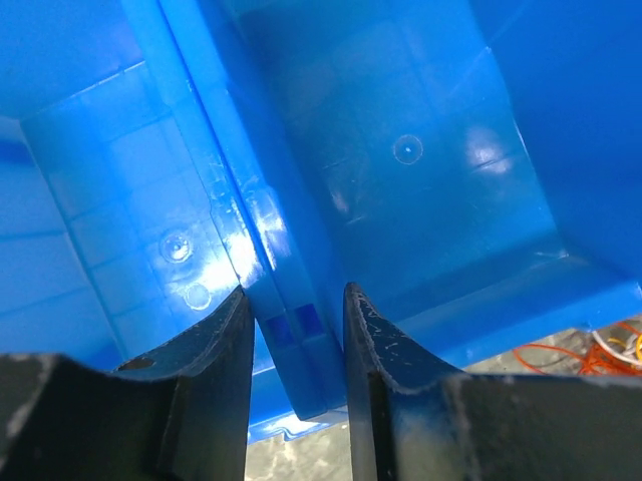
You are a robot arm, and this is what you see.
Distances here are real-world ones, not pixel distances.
The vector from pixel (377, 222) to pixel (208, 117) has a length of 5 in.
Relative to the camera, pixel (337, 250) sits at a depth of 10 in.
The segment joining pixel (205, 158) and pixel (87, 284) has a length of 7 in.
In the real scene, pixel (337, 250) and pixel (563, 305) are separated by 5 in, point to point.
Pixel (78, 318) lies at roughly 9 in from the camera.
The picture puts pixel (377, 222) at a depth of 9 in.
